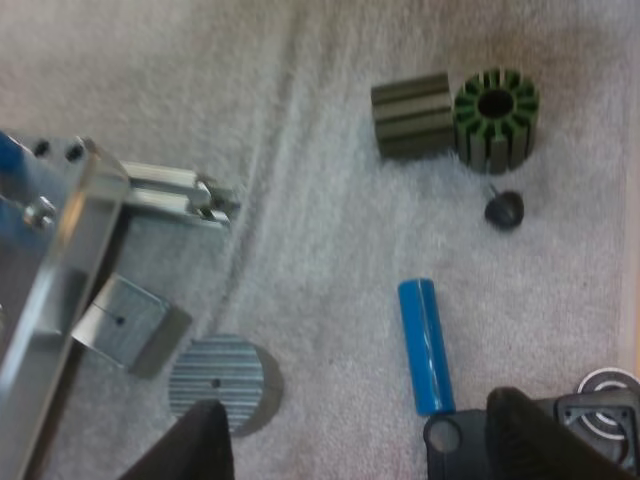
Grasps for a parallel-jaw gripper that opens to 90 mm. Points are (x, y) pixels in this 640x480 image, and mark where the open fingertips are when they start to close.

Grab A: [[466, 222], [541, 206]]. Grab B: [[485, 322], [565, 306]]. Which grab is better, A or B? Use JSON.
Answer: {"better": "A", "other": "misses"}

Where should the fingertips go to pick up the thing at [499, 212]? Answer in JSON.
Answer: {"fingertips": [[462, 213], [545, 218]]}

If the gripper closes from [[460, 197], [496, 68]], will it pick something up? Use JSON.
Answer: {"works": true}

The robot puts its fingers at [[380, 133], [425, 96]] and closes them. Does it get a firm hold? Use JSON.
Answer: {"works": false, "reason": "too_narrow"}

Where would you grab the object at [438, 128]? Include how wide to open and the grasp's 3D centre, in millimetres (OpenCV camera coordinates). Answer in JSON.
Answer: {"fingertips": [[443, 177], [460, 78]], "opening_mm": 61, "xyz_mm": [65, -67, 331]}

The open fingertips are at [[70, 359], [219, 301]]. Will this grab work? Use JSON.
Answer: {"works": false, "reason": "blocked"}

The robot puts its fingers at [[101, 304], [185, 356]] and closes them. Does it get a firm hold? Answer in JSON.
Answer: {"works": false, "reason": "blocked"}

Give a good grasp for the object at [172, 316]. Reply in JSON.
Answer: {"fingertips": [[133, 415], [152, 253]]}

